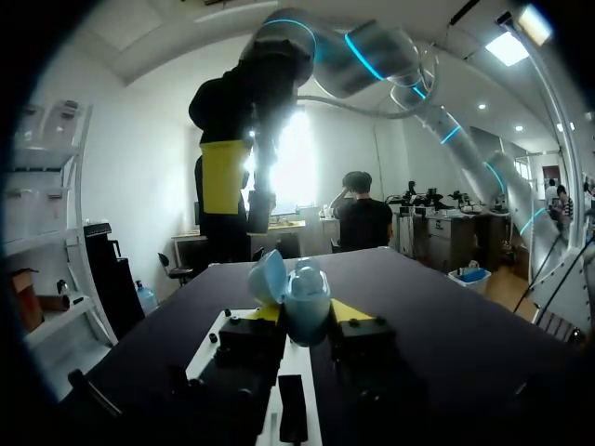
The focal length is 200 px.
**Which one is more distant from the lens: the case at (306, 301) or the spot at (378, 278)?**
The spot at (378, 278) is further away.

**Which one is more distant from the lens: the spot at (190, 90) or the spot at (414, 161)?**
The spot at (414, 161) is further away.

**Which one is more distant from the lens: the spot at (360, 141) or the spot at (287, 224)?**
The spot at (360, 141) is further away.

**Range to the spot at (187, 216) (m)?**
Depth: 2.5 meters.

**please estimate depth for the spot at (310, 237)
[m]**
The camera is 2.5 meters from the spot at (310, 237).

